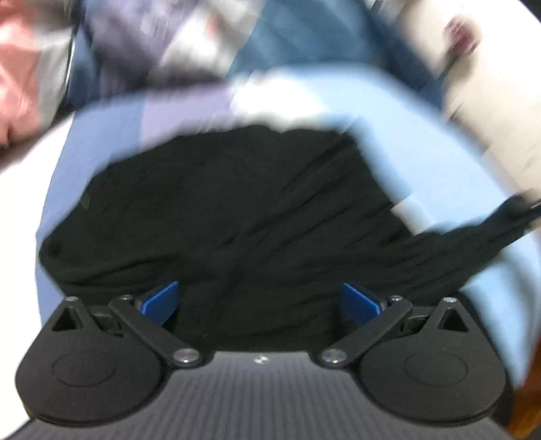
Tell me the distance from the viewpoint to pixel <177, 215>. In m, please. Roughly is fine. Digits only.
0.23
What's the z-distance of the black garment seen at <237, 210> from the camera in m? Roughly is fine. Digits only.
0.22
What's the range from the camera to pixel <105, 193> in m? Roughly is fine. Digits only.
0.24
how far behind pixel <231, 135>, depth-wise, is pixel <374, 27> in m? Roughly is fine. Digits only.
0.10
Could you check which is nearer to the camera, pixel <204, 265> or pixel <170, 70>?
pixel <204, 265>
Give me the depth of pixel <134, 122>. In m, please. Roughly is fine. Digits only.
0.34
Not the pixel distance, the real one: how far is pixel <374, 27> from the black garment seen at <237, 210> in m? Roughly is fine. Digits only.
0.53
